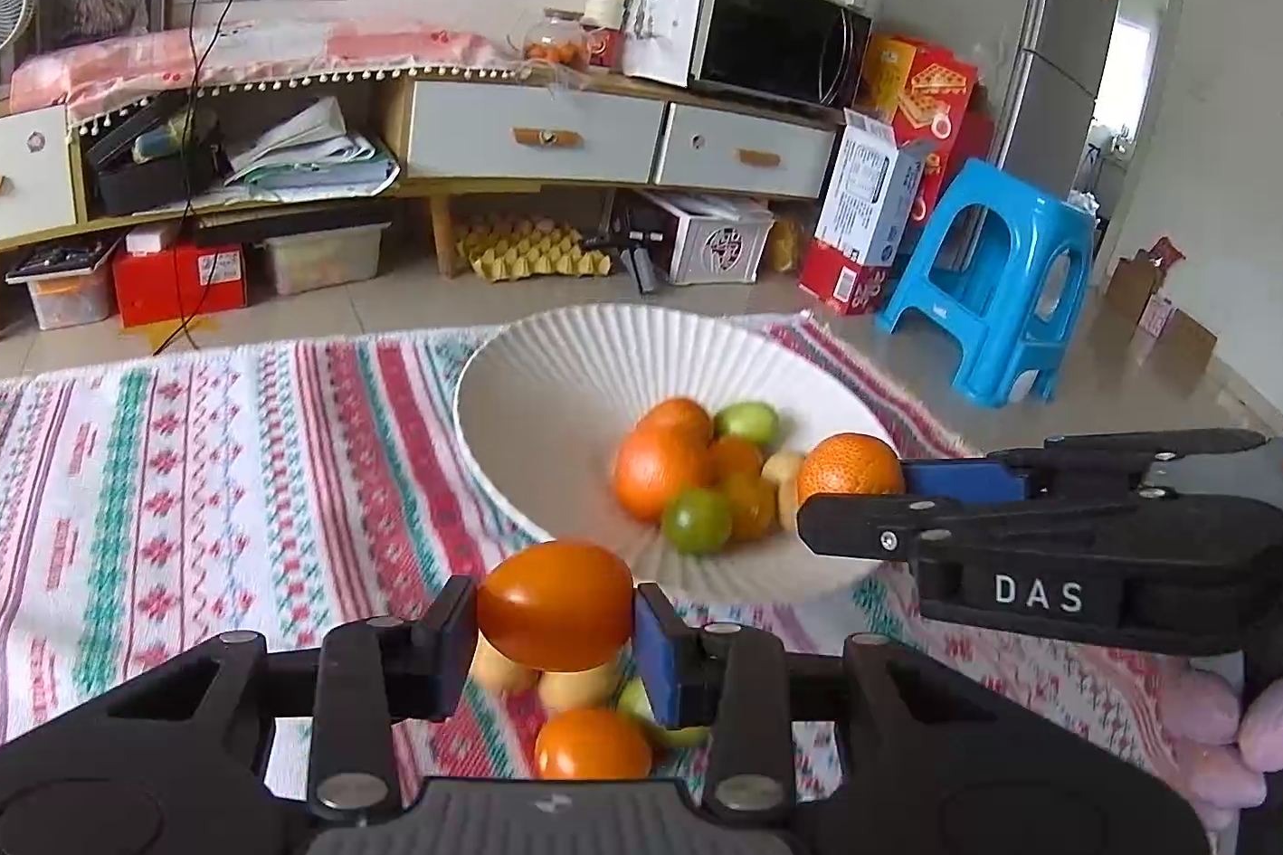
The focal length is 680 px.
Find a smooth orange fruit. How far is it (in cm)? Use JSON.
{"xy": [554, 604], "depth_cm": 14.2}
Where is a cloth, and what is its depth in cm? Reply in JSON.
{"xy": [513, 744], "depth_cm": 20.7}
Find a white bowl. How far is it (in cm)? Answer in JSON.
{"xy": [536, 401], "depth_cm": 32.3}
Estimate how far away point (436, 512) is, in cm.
28.4
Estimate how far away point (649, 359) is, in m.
0.37
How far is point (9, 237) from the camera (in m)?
0.77
